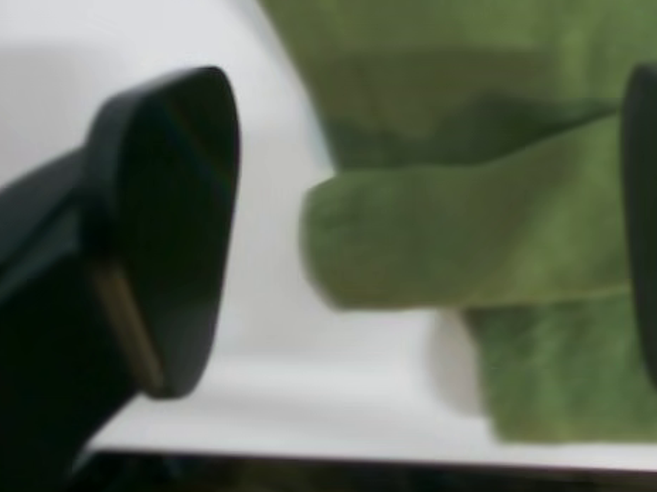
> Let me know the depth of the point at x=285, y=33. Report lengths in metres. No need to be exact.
Estimated at 0.19 metres.
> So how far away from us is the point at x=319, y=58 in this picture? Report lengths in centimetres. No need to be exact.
It's roughly 19 centimetres from the lens.
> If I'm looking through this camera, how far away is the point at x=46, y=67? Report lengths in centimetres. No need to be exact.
About 24 centimetres from the camera.
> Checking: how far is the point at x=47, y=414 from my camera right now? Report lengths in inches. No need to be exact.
The point at x=47, y=414 sits about 3 inches away.
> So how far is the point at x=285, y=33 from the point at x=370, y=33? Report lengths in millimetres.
Best guess: 24 millimetres.
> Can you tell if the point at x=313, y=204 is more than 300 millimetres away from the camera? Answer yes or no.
no
